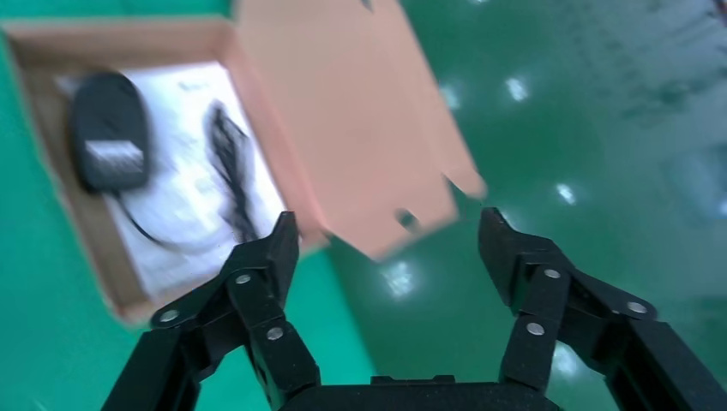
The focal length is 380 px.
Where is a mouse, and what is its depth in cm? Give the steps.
Pixel: (110, 124)
Edge pixels: (104, 72), (116, 192)
Span in the image = sqrt((116 - 104)**2 + (192 - 72)**2) = 121 px
True span ~ 10.5 cm
Distance = focal length * true span / span in the image = 380 * 10.5 / 121 = 33.0 cm
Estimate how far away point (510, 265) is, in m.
0.128
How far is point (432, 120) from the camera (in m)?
0.468
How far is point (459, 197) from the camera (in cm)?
46.3
